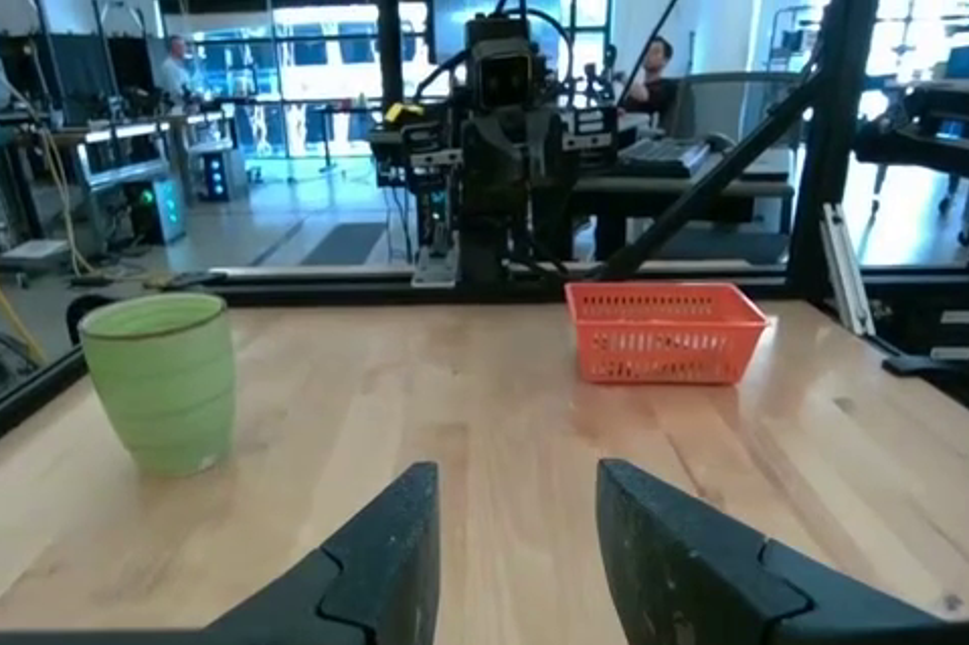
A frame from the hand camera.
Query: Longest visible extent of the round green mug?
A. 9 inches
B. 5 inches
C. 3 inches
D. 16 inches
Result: B
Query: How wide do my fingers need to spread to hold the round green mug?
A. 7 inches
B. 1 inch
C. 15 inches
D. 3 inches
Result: D
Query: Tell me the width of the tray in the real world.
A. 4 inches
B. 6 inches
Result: B
